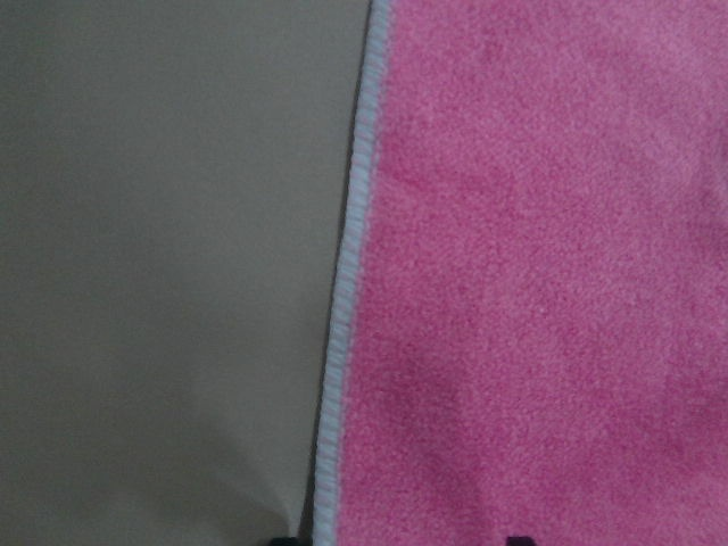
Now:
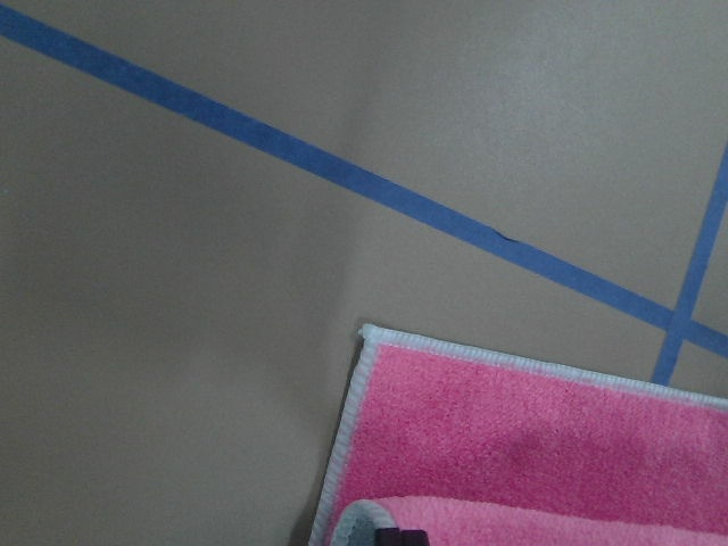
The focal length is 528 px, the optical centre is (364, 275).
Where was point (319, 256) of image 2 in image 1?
out of view
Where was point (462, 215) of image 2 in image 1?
out of view
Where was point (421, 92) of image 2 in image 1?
out of view
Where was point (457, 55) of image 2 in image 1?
out of view
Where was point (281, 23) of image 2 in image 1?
out of view
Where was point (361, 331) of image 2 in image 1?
out of view
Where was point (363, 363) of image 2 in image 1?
[379, 9]
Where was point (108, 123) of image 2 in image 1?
out of view
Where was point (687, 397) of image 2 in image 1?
out of view
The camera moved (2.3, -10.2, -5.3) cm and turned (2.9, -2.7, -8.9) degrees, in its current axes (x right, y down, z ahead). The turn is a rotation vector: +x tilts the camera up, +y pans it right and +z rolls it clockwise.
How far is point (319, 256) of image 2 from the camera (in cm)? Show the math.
In image 1: out of view, so can't triangulate
Depth by eye ≈ 20.7 cm
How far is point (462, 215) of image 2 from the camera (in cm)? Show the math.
In image 1: out of view, so can't triangulate
Depth by eye ≈ 21.9 cm
